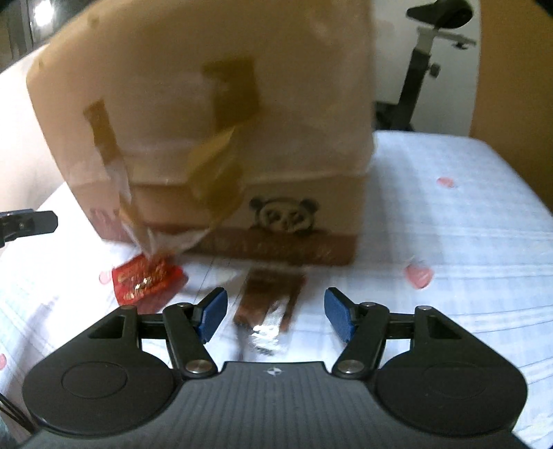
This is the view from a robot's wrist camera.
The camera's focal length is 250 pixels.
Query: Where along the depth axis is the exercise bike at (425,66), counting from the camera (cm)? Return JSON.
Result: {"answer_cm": 64.0}
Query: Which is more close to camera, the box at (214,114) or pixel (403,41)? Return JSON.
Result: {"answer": "box at (214,114)"}
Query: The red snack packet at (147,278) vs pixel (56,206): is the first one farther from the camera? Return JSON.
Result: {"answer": false}
